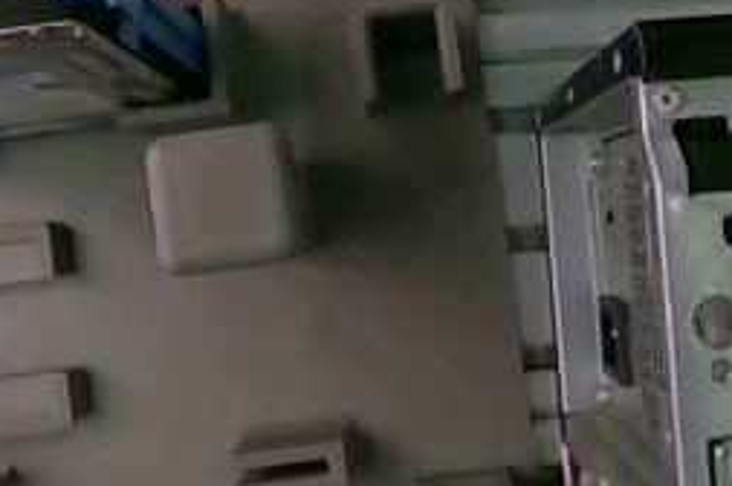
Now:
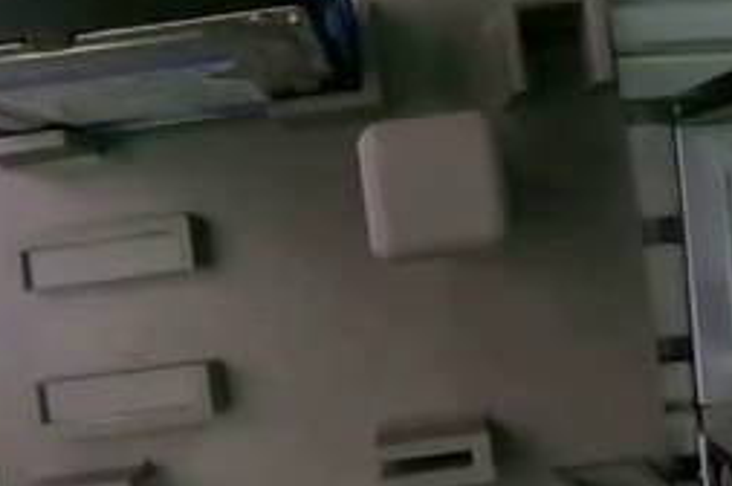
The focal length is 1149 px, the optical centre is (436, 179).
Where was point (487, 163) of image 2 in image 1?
[271, 176]
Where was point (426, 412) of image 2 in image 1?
[290, 420]
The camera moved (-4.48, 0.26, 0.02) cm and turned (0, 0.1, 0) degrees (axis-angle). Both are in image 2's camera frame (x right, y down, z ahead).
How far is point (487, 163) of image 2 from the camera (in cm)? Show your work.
In image 1: (271, 176)
Lens distortion: small
Without the rotation = (271, 176) rotated by (0, -0.1, 0) degrees = (269, 176)
Parallax in x = 269 - 487 = -218 px
Pixels from centre = 269 - 436 = -167 px
Depth = (focal length · move right - pixels from centre · move ahead) / parallax = (1149 · (-4.48) - (-167) · 0.02) / (-218) = (-5147.52 - (-3.34)) / (-218) = -5144.18 / (-218) = 23.6 cm
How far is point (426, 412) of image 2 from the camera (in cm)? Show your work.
In image 1: (290, 420)
Lens distortion: small
Without the rotation = (290, 420) rotated by (0, -0.1, 0) degrees = (288, 420)
Parallax in x = 288 - 426 = -138 px
Pixels from centre = 288 - 436 = -148 px
Depth = (focal length · move right - pixels from centre · move ahead) / parallax = (1149 · (-4.48) - (-148) · 0.02) / (-138) = (-5147.52 - (-2.96)) / (-138) = -5144.56 / (-138) = 37.3 cm
